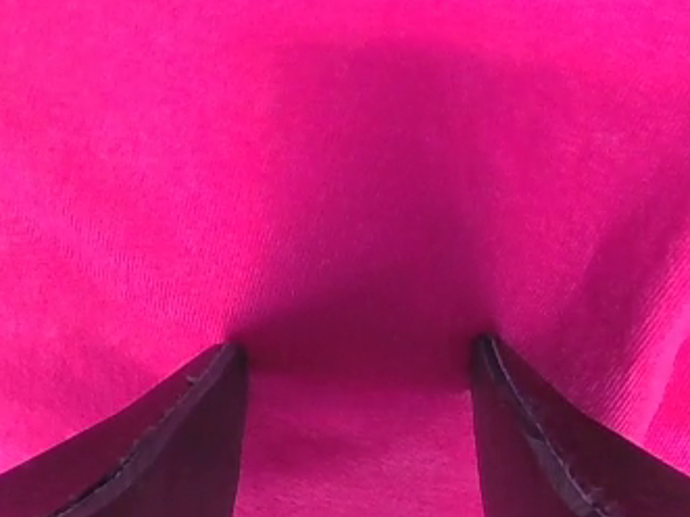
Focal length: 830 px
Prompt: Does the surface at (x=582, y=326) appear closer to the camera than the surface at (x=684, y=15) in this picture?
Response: No

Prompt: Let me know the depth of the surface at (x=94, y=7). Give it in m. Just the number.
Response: 0.123

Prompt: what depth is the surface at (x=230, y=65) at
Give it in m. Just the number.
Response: 0.124

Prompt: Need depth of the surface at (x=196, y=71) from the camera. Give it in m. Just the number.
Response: 0.125

